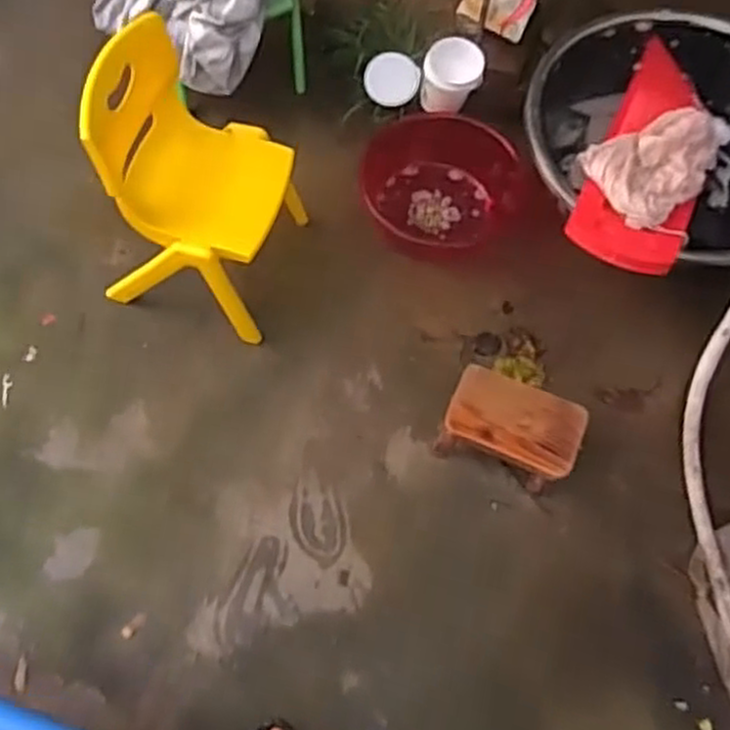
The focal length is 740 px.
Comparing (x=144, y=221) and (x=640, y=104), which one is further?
(x=640, y=104)

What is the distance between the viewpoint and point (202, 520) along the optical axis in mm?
1362

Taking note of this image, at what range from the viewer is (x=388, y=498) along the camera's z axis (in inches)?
56.06

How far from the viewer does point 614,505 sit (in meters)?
1.40

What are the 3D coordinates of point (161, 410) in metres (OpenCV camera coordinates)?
(-0.419, 0.096, 1.433)

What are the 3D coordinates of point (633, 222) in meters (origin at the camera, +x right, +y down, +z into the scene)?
(0.479, -0.258, 1.489)

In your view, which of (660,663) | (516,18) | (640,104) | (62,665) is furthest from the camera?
(516,18)

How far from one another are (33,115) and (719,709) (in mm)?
1833

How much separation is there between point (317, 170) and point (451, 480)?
2.659ft

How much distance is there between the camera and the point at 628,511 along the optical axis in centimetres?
140.0

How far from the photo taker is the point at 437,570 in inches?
54.63

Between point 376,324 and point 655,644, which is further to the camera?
point 376,324

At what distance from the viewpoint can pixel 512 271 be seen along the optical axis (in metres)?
1.68

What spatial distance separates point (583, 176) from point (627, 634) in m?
0.86

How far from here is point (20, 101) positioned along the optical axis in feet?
5.40

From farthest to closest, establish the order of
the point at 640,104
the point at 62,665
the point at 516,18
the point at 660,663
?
the point at 516,18 → the point at 640,104 → the point at 660,663 → the point at 62,665

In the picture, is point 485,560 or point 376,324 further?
point 376,324

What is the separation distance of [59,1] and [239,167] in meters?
0.66

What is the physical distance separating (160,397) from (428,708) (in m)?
0.76

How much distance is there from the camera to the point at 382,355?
1669 millimetres

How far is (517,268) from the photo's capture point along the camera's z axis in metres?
1.68

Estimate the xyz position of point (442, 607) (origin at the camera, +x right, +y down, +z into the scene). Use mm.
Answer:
(126, 445, 1355)

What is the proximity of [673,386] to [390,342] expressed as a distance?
0.57 metres
